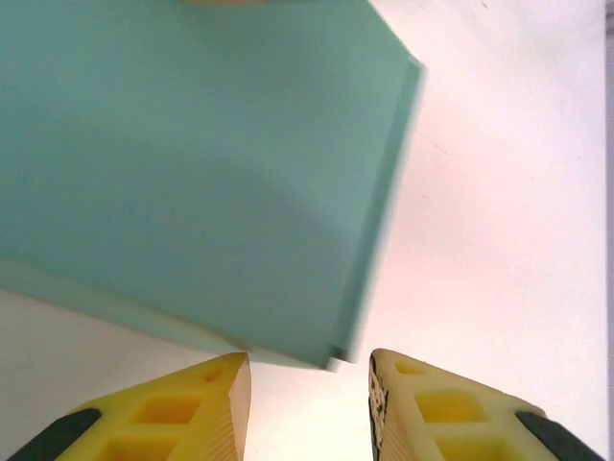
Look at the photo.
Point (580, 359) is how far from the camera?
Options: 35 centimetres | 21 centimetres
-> 35 centimetres
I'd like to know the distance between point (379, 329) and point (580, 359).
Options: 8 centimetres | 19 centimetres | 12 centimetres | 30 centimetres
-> 30 centimetres
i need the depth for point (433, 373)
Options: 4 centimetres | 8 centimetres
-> 8 centimetres
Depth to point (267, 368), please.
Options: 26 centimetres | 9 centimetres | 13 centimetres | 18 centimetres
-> 13 centimetres
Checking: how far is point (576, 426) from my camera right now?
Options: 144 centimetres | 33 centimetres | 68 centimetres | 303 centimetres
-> 33 centimetres
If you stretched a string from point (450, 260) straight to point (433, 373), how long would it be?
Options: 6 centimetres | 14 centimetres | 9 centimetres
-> 14 centimetres
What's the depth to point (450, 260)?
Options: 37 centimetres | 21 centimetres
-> 21 centimetres
